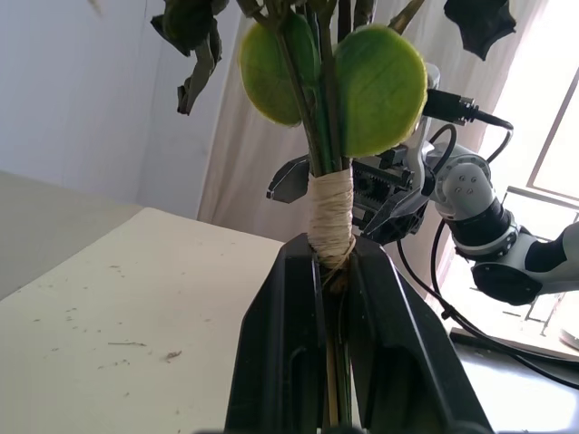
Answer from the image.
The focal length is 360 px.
Prompt: I wonder if the spot at [484, 220] is further away from the camera than the spot at [316, 170].
Response: yes

Prompt: I wonder if the spot at [72, 274] is further away from the camera than the spot at [388, 237].
Response: yes

Prompt: I wonder if the spot at [213, 318] is further away from the camera than the spot at [156, 375].
Response: yes

Prompt: So how far away from us is the spot at [290, 76] in this picture, in mm?
Response: 76 mm

Prompt: If you measured straight from the spot at [72, 274] to the spot at [388, 237] with a ruler, what would you get, in mm?
Response: 391 mm

